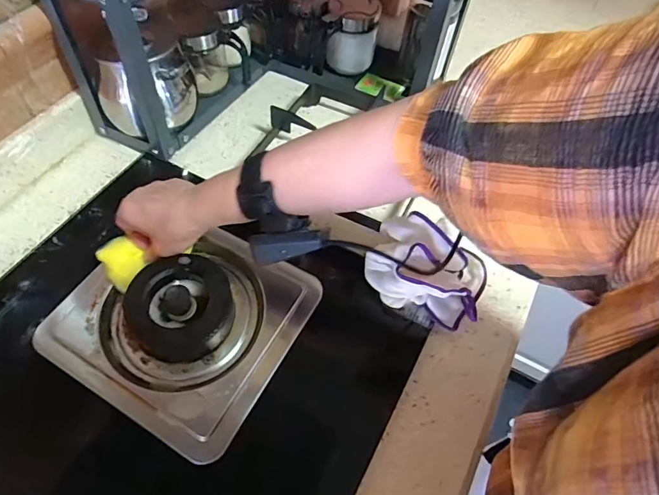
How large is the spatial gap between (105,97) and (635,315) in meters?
0.582

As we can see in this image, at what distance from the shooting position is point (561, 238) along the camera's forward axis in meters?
0.250

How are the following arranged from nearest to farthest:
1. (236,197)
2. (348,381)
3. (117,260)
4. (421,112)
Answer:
(421,112) < (236,197) < (117,260) < (348,381)

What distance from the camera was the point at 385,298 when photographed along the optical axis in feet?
1.503

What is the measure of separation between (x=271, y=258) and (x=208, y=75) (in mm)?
393

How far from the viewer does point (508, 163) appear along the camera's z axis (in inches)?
9.40

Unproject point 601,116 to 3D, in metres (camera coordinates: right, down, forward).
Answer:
(0.116, -0.056, 0.198)

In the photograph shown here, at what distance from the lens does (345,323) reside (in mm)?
598

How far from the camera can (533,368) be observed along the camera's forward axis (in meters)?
1.122

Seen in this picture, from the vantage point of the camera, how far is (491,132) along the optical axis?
0.791 ft

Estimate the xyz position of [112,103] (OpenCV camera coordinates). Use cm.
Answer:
(-28.0, -18.5, 54.4)

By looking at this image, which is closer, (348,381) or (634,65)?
(634,65)

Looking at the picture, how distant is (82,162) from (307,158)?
0.391 m

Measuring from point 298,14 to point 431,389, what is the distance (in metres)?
0.554

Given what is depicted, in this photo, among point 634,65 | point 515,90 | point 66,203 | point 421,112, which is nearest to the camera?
point 634,65

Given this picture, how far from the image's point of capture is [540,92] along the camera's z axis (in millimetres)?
220

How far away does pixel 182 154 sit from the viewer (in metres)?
0.590

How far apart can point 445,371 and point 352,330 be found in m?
0.180

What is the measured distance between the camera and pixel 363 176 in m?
0.316

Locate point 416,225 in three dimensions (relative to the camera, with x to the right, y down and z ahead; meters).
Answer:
(0.089, -0.023, 0.463)

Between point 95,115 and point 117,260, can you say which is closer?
point 117,260

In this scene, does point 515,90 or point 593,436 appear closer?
point 593,436

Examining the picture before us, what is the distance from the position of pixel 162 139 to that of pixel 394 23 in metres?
0.404
